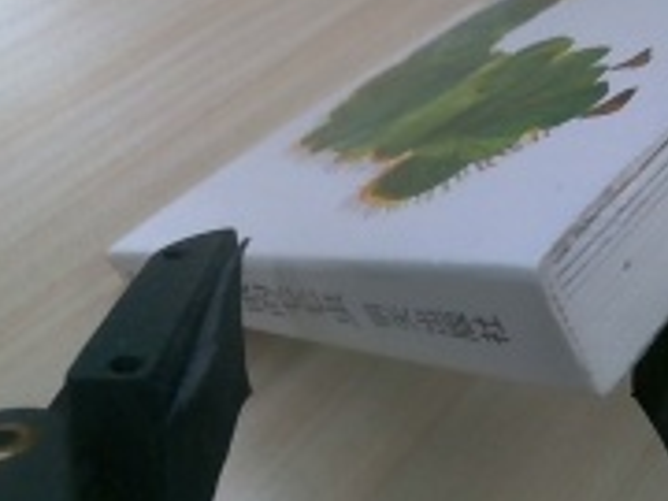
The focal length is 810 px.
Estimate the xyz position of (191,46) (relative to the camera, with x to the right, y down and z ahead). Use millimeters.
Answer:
(-41, -59, 231)

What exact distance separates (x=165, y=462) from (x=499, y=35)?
0.144 metres

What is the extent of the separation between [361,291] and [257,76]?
0.146 metres

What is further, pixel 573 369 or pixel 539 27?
pixel 539 27

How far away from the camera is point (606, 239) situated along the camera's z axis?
0.073 meters

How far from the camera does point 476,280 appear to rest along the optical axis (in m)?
0.075

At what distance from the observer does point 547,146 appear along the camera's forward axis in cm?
9.1

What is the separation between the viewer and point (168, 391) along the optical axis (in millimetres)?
75

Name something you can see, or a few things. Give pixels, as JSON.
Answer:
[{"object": "book", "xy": [617, 72]}]

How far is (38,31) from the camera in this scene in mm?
233

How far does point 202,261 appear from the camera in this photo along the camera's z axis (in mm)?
92

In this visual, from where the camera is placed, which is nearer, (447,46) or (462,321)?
(462,321)

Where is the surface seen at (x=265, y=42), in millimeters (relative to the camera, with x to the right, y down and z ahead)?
(-20, -61, 234)

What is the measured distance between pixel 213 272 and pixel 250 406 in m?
0.083

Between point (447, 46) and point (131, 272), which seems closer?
point (131, 272)

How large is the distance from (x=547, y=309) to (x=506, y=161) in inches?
1.09

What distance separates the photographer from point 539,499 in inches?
6.27

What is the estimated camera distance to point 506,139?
0.102m
